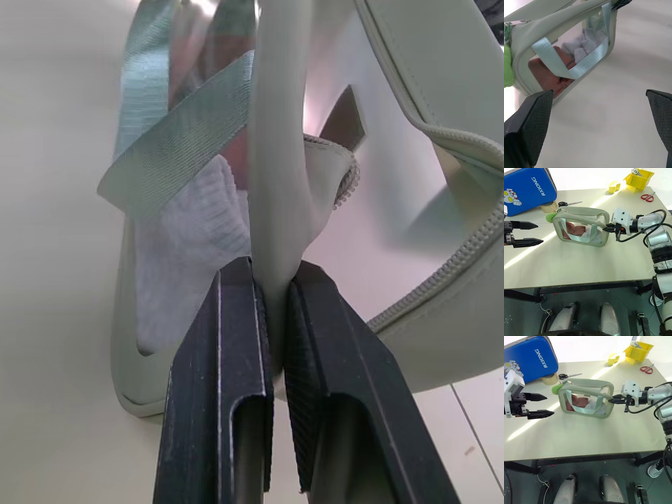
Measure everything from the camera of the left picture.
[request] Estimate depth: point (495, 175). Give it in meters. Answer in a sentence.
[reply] Its depth is about 0.100 m.
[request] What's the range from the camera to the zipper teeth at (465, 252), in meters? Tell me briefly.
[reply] Somewhere near 0.088 m.
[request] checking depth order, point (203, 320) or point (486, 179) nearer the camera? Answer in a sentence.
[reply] I'd say point (203, 320).
